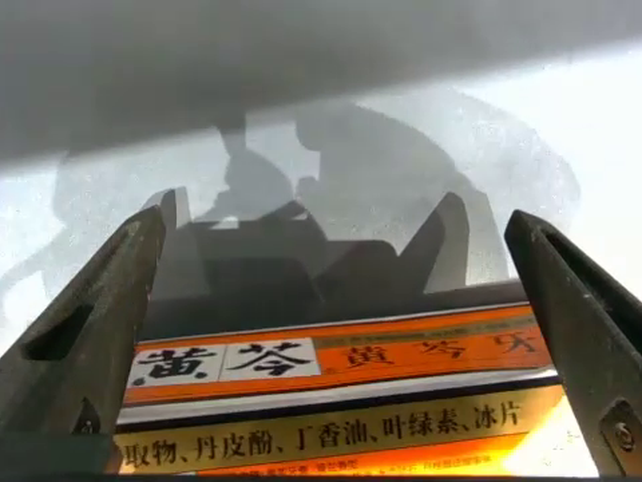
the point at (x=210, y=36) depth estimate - 13.9 centimetres
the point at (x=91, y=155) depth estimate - 13.9 centimetres
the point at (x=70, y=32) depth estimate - 13.4 centimetres
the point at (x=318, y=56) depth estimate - 14.3 centimetres
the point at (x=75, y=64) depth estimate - 13.5 centimetres
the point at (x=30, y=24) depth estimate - 13.2 centimetres
